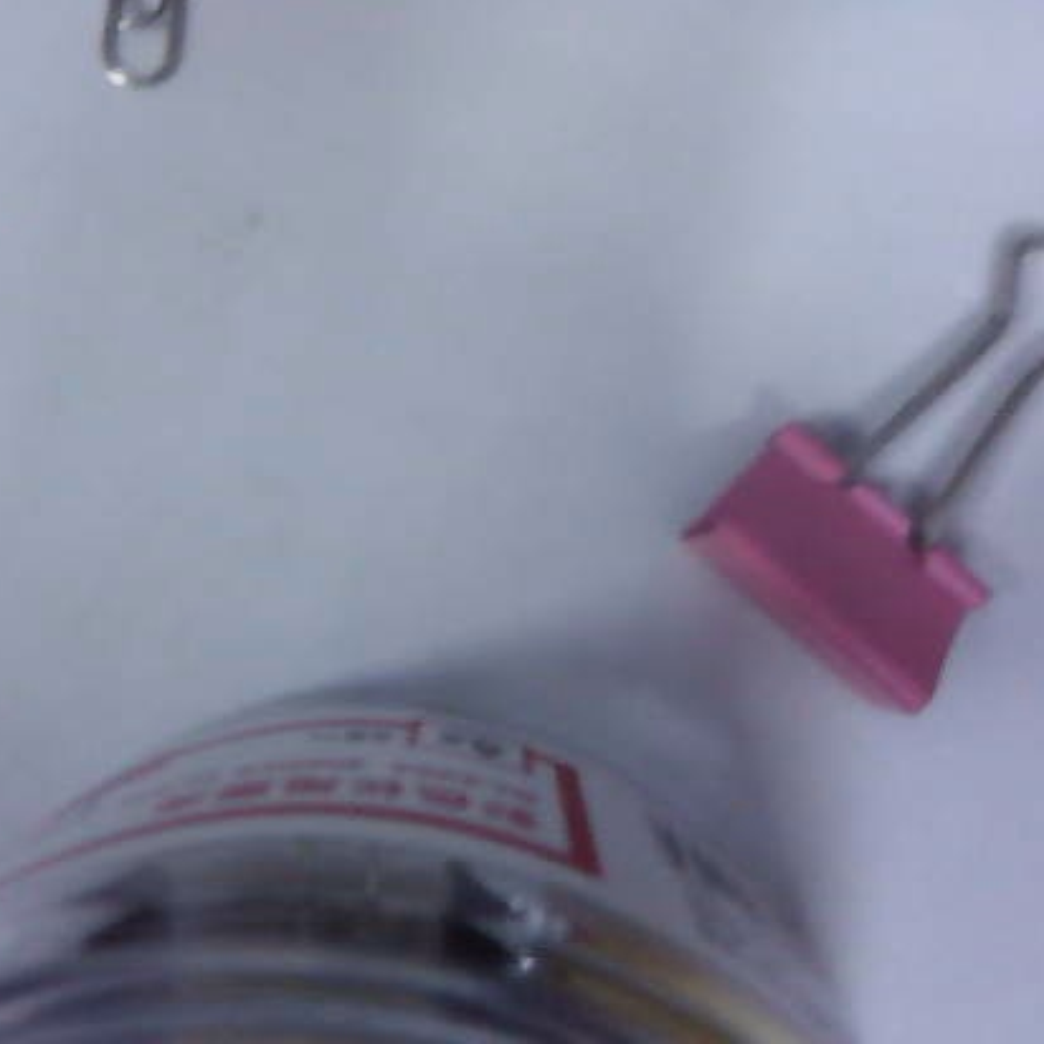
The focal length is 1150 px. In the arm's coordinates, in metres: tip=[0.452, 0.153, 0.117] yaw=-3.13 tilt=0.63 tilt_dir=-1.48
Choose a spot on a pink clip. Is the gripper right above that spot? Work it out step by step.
Pink clip: at (852, 573)
Going straight down, the gripper lands at: (312, 880)
Offset right in the picture ≈ 0.049 m
Offset up in the picture ≈ 0.025 m
Picture right, in the arm's axes = (cos(yaw), sin(yaw)) = (cos(-3.13), sin(-3.13)) = (-1.000, -0.012)
Picture up, in the arm's axes = (-sin(yaw), cos(yaw)) = (0.012, -1.000)
Move = offset right × picture right + offset up × picture up = 0.049 × (-1.000, -0.012) + 0.025 × (0.012, -1.000) = (-0.049, -0.026) m
Target = tip + move = (0.452, 0.153) + (-0.049, -0.026) = (0.403, 0.127) m
Length of the move = √((-0.049)² + (-0.026)²) = 0.055 m
Lined up (within 0.02 m)? 0.055 ≥ 0.02, so no
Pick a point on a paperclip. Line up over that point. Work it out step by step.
Paperclip: at (160, 16)
Going straight down, the gripper lands at: (312, 880)
Offset right in the picture ≈ -0.022 m
Offset up in the picture ≈ 0.083 m
Picture right, in the arm's axes = (cos(yaw), sin(yaw)) = (cos(-3.13), sin(-3.13)) = (-1.000, -0.012)
Picture up, in the arm's axes = (-sin(yaw), cos(yaw)) = (0.012, -1.000)
Move = offset right × picture right + offset up × picture up = -0.022 × (-1.000, -0.012) + 0.083 × (0.012, -1.000) = (0.023, -0.083) m
Target = tip + move = (0.452, 0.153) + (0.023, -0.083) = (0.475, 0.070) m
Length of the move = √(0.023² + (-0.083)²) = 0.086 m
Lined up before the move (within 0.02 m)? 0.086 ≥ 0.02, so no
